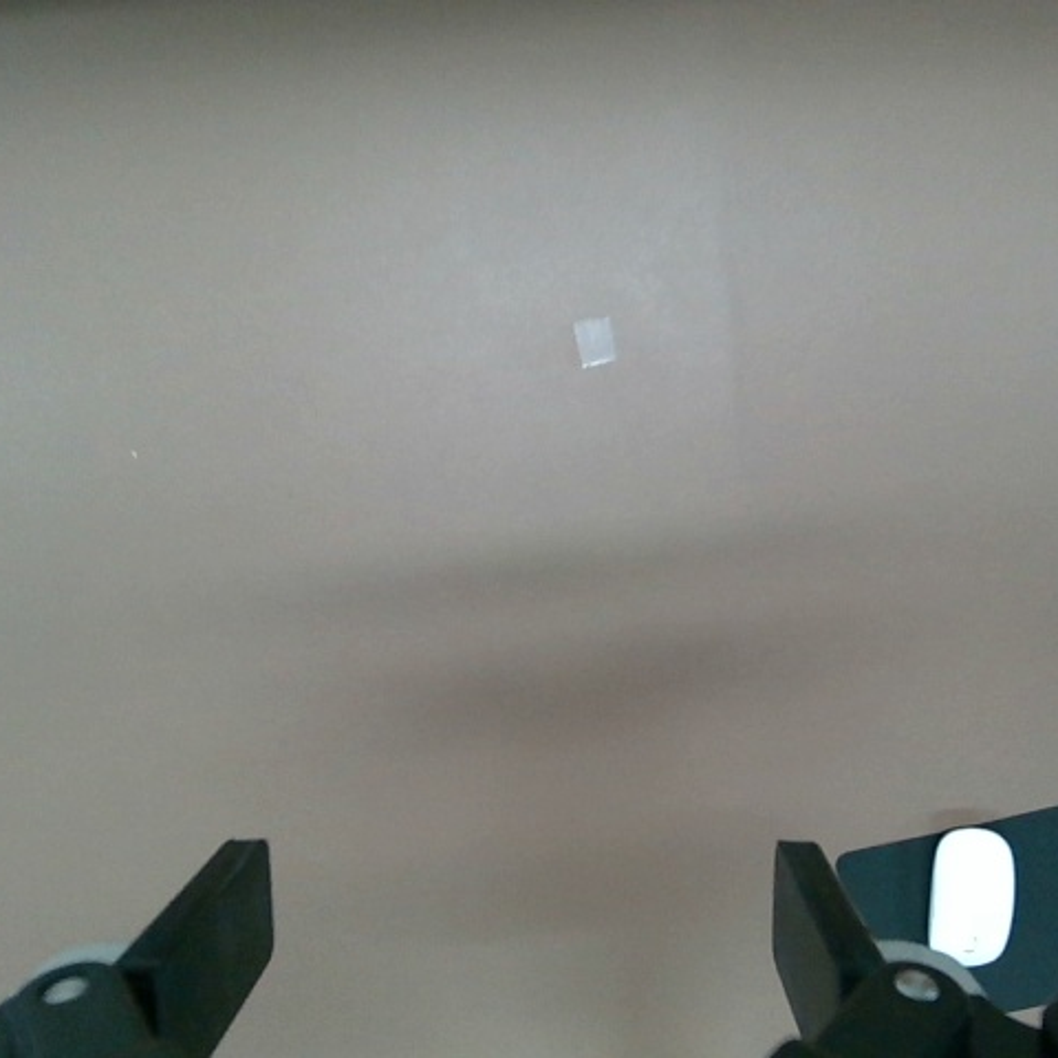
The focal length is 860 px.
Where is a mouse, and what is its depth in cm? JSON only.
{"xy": [975, 869], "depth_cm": 62.7}
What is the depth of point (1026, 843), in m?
0.64
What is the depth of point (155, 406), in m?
0.59
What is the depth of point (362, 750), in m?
0.62
